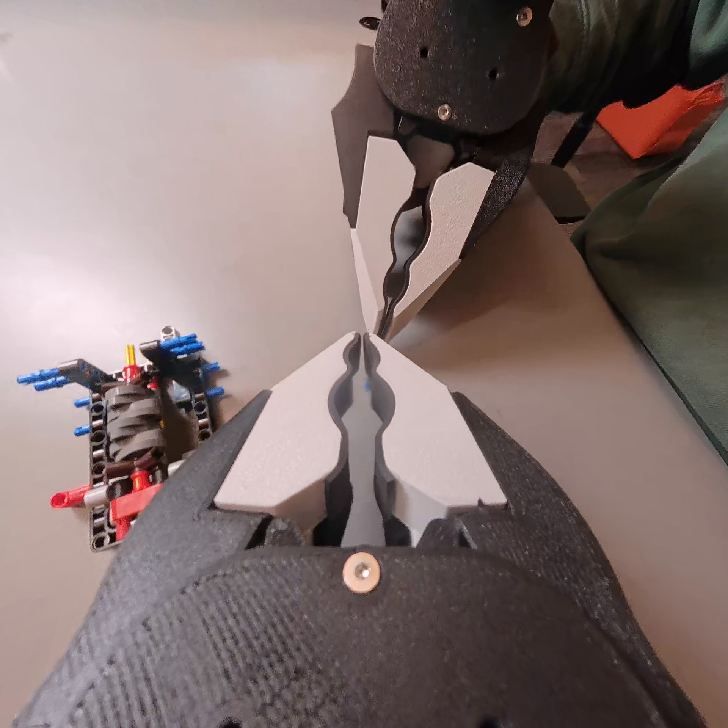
Check whether pixel (72,197) lies at a greater depth than pixel (291,353). yes
From where this photo was taken, how far away is pixel (373,465)? Round it. 17cm
I'm trying to tell which is farther from the camera, pixel (19,270) or pixel (290,18). pixel (290,18)
Given pixel (669,181) and pixel (692,662), return the one closer to the camera. pixel (692,662)
